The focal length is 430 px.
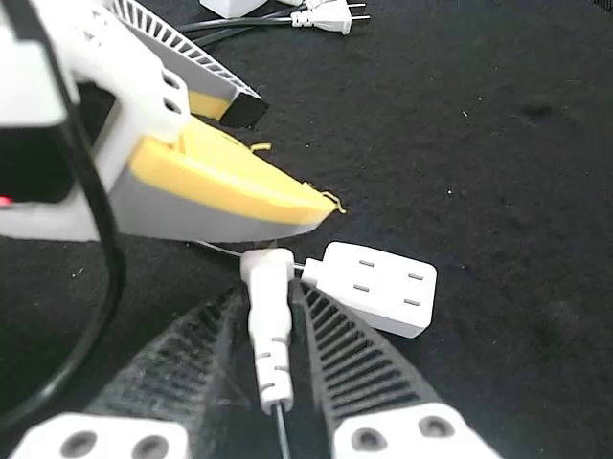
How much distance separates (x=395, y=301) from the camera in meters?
0.18

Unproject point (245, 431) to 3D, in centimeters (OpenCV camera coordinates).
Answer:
(-2.1, 7.8, 16.4)

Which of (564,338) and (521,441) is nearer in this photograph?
(521,441)

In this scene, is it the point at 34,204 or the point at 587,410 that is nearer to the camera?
the point at 34,204

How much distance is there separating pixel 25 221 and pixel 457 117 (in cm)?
23.7

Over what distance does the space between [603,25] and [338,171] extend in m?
0.27

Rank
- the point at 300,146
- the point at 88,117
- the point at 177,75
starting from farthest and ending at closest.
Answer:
the point at 300,146, the point at 177,75, the point at 88,117

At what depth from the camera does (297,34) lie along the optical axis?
0.28 m

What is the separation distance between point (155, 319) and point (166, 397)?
0.11 metres

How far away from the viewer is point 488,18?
0.31m

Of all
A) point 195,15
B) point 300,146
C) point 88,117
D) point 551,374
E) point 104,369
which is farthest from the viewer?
point 195,15

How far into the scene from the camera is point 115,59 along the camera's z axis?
0.07 metres

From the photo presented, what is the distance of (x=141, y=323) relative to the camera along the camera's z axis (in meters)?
0.18

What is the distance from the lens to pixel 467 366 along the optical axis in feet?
0.62

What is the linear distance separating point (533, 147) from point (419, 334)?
0.15 m

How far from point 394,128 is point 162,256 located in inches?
5.71

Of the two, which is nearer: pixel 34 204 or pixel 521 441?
pixel 34 204

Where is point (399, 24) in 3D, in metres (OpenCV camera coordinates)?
(0.067, -0.135, 0.296)

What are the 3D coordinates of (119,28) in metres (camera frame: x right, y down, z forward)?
(-0.035, -0.037, 0.083)

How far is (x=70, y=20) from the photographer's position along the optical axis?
7.0cm

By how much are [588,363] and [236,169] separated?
0.19 meters

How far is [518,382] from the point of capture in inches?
7.38

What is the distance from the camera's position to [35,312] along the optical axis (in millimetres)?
179
